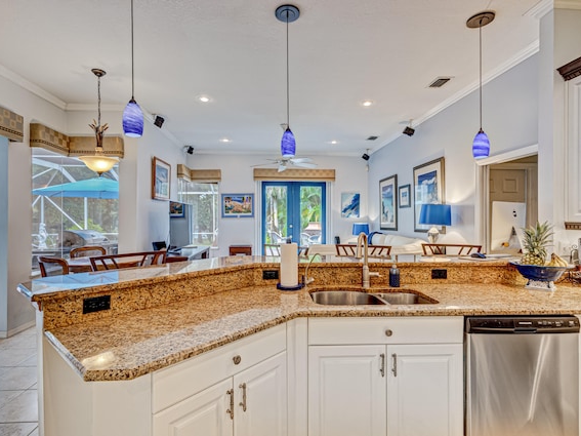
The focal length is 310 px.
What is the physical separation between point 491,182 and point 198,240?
5677 millimetres

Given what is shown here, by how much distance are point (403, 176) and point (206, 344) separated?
17.0ft

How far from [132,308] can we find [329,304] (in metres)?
1.21

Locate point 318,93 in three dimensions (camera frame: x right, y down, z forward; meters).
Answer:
(0.34, -1.54, 3.90)

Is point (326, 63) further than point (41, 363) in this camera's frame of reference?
Yes

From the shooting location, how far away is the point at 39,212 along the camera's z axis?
395 centimetres

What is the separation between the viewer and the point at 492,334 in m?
1.65

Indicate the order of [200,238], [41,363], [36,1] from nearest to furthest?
[41,363] < [36,1] < [200,238]

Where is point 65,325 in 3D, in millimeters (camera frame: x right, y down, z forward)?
(-1011, 482, 1382)

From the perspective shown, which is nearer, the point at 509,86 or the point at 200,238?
the point at 509,86

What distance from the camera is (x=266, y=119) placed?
4906 mm

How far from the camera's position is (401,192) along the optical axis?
577 cm

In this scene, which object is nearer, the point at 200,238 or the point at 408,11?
the point at 408,11

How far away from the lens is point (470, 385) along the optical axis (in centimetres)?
165

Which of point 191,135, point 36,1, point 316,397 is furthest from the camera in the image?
point 191,135

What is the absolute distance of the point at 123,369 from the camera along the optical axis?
1.00m

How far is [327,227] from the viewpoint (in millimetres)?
7470

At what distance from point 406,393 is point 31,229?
14.1ft

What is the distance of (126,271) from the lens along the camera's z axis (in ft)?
6.30

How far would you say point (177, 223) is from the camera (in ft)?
17.5

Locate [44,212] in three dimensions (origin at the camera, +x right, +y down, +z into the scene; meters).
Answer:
(-3.20, -0.07, 4.00)

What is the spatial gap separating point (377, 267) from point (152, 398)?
5.48 feet

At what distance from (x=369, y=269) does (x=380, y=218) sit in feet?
15.2
